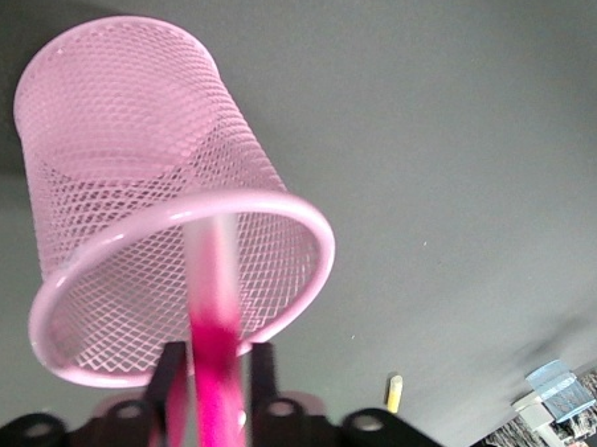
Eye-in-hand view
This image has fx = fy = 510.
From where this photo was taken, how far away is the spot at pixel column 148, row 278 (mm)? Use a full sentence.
The spot at pixel column 148, row 278 sits 159mm from the camera.

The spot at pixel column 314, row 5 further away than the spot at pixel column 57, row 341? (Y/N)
Y.

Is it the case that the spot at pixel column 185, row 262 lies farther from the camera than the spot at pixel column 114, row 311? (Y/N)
N.

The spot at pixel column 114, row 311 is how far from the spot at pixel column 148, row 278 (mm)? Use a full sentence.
The spot at pixel column 148, row 278 and the spot at pixel column 114, row 311 sit about 14mm from each other.

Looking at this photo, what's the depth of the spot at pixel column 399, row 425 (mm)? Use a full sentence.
From the viewpoint of this photo, the spot at pixel column 399, row 425 is 115mm away.

